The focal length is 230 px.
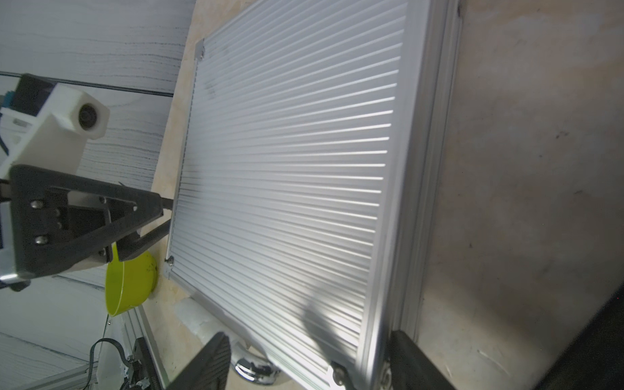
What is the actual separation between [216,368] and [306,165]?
0.088 m

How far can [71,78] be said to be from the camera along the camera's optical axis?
38.6 cm

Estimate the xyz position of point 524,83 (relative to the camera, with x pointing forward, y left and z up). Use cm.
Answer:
(11.3, -10.3, 5.0)

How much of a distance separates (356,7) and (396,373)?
0.149m

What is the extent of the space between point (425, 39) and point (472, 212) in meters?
0.082

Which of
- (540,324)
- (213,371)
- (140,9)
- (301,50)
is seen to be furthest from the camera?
(140,9)

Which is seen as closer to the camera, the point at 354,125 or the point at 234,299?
the point at 354,125

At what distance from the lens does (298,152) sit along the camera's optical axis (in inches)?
4.80

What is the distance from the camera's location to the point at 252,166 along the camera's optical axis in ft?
0.474

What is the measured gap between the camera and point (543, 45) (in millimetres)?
111

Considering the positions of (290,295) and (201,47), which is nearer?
(290,295)

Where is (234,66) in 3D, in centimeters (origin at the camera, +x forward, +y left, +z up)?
(17.4, 5.8, 8.9)

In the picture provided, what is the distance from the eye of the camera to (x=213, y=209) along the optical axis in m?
0.164

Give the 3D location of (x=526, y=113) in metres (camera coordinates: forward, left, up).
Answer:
(0.111, -0.103, 0.037)

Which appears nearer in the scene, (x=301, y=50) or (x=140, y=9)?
(x=301, y=50)

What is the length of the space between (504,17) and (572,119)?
0.196 feet

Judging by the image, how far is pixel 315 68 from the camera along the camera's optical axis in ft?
0.403

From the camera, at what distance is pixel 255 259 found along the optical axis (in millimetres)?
129

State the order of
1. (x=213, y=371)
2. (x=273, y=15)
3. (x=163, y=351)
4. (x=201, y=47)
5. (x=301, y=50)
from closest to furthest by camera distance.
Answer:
(x=213, y=371) < (x=301, y=50) < (x=273, y=15) < (x=201, y=47) < (x=163, y=351)

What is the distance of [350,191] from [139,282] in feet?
1.329

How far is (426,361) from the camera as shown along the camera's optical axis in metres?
0.071

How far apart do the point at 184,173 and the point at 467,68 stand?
217 millimetres

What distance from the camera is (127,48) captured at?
402 mm
